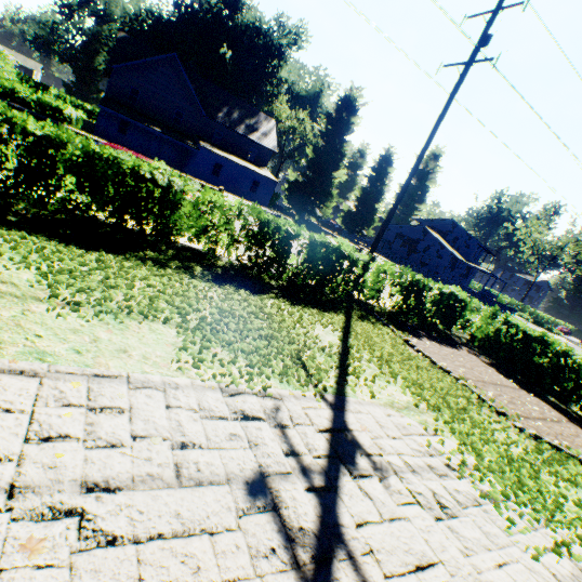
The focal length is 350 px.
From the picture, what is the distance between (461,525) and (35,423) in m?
4.45

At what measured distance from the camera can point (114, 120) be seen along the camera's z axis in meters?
35.9

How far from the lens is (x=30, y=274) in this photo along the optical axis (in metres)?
4.72

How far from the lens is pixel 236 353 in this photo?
5.35 metres

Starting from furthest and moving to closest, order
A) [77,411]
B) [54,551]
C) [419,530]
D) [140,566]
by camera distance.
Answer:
[419,530] > [77,411] > [140,566] > [54,551]

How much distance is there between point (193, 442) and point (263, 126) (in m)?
48.9

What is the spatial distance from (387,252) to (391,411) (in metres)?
46.8

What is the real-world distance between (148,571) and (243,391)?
7.68ft

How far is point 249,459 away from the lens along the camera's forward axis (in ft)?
11.5

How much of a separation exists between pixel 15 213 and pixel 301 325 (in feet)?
20.2

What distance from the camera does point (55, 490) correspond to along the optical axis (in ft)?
7.87

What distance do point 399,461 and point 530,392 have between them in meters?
9.69

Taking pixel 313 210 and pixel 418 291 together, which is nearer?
pixel 418 291

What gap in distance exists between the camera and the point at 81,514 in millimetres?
2348

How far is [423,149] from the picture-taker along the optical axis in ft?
41.1

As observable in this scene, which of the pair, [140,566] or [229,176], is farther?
[229,176]

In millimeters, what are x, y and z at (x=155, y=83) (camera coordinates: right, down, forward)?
(-14951, -22791, 36095)

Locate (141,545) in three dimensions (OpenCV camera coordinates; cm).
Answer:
(-101, 169, 236)

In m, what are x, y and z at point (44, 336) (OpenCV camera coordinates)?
(-2.72, 0.50, 3.72)

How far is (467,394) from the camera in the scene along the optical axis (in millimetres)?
8473

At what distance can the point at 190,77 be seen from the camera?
40.7 metres

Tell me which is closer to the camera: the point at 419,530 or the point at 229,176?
the point at 419,530

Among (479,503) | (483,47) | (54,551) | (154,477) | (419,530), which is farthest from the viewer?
(483,47)
